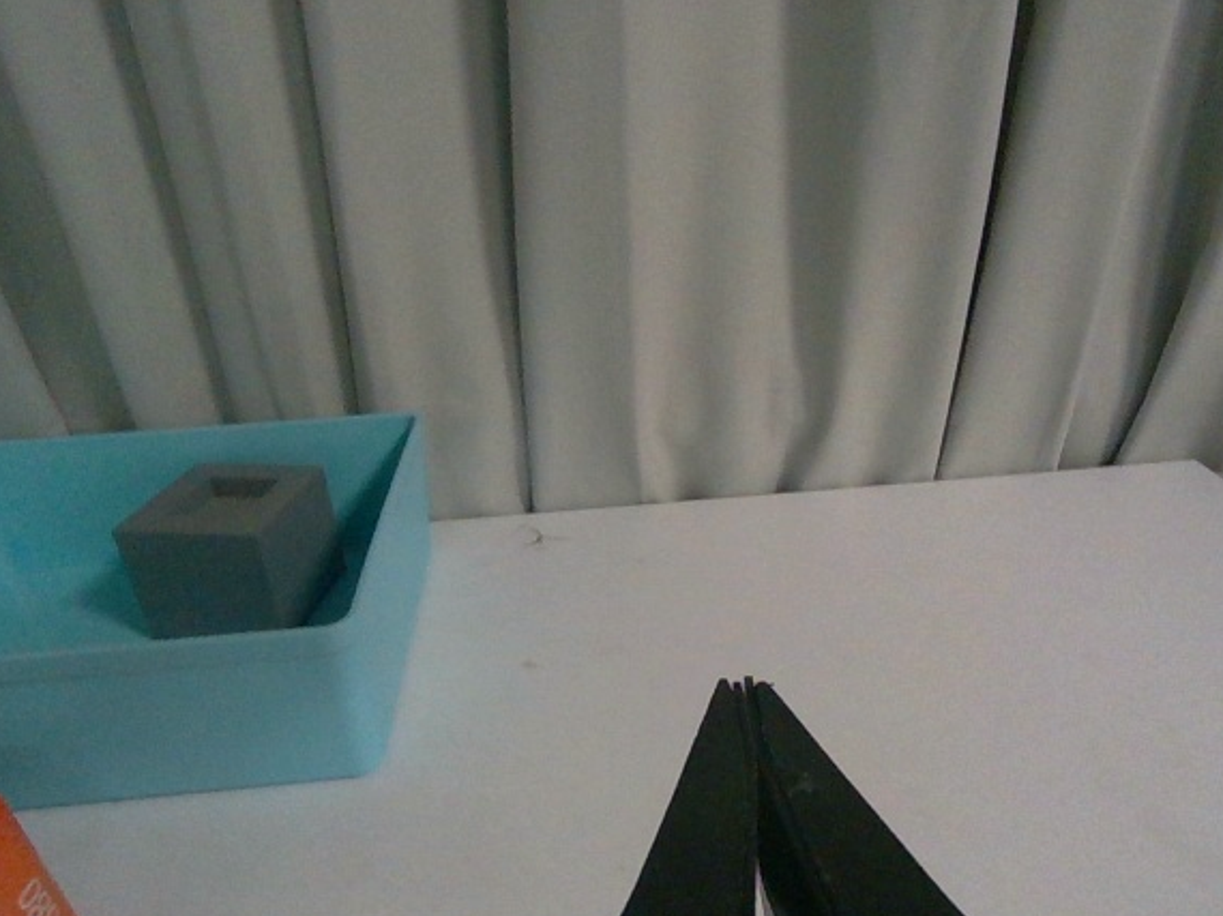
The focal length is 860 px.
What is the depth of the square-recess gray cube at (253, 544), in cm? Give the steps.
Physical span ~ 12.6 cm
Edges: (123, 557), (336, 537)
Apparent span = sqrt((336 - 123)**2 + (557 - 537)**2) = 214 px
Depth = focal length * physical span / apparent span = 860 * 12.6 / 214 = 50.6 cm
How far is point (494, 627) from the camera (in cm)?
55.3
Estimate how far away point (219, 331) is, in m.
0.557
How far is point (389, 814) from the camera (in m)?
0.426
